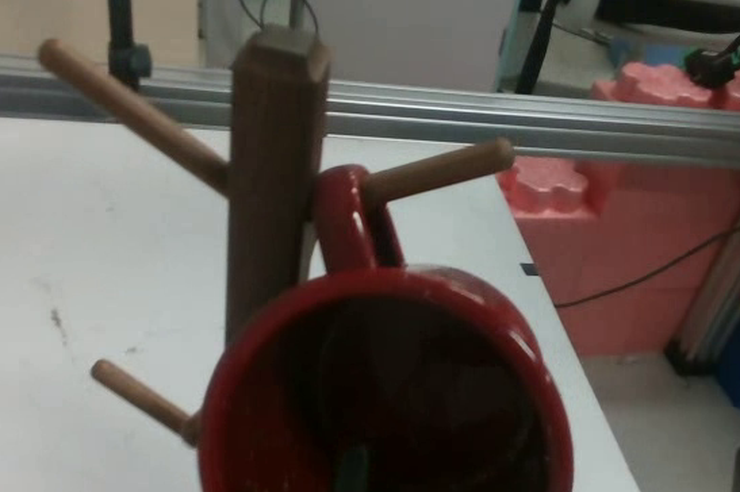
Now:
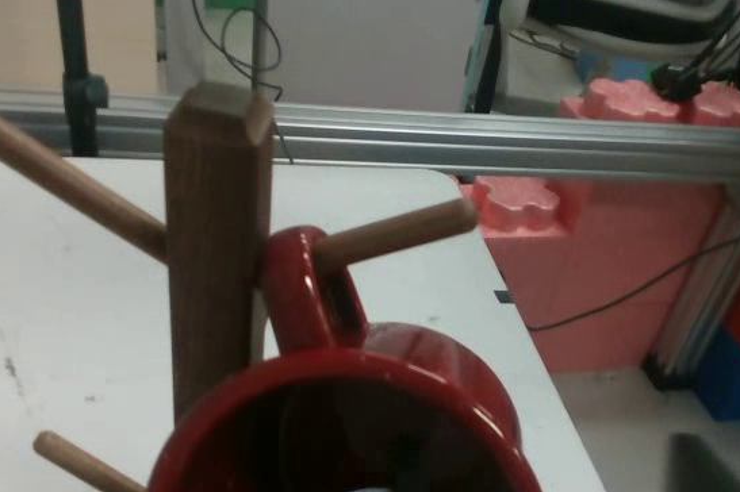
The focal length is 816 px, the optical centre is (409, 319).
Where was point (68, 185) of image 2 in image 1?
[144, 122]
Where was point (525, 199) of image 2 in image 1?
[554, 181]
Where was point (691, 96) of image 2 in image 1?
[724, 82]
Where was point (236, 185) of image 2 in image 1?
[295, 121]
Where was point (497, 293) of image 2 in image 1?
[523, 266]
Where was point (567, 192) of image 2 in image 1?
[596, 175]
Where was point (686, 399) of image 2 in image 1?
[708, 385]
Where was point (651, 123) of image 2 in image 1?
[683, 108]
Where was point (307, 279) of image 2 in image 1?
[355, 212]
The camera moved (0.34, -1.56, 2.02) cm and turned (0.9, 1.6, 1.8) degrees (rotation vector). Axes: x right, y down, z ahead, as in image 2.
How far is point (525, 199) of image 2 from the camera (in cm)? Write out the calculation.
In image 1: (554, 181)
Lens distortion: small
Without the rotation = (554, 181) rotated by (-0.9, -1.6, -1.8) degrees = (526, 191)
Parallax in y = 191 − 199 = -8 px, too small to triangulate
Estimated depth ≈ 120.3 cm
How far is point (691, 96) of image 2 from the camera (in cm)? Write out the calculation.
In image 1: (724, 82)
Lens distortion: small
Without the rotation = (724, 82) rotated by (-0.9, -1.6, -1.8) degrees = (689, 89)
Parallax in y = 89 − 96 = -7 px, too small to triangulate
Estimated depth ≈ 119.3 cm
